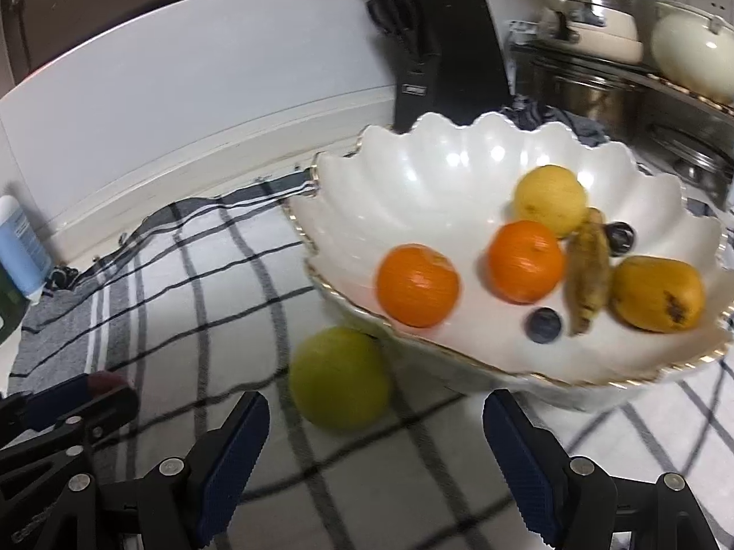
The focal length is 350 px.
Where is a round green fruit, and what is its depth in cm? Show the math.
Position in the image: (339, 378)
Endpoints: (326, 329), (353, 431)
Span in the image = √((353 - 326)² + (431 - 329)²) = 106 px
Actual span ≈ 4.7 cm
Distance from the camera = focal length · actual span / span in the image = 350 · 4.7 / 106 = 15.5 cm
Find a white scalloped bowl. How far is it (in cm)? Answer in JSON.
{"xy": [462, 158], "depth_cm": 28.8}
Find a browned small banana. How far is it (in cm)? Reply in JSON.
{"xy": [588, 272], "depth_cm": 17.5}
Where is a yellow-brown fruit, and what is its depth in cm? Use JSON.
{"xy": [656, 292], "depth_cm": 14.2}
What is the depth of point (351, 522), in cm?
13.1
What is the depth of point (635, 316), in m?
0.157
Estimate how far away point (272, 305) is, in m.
0.233
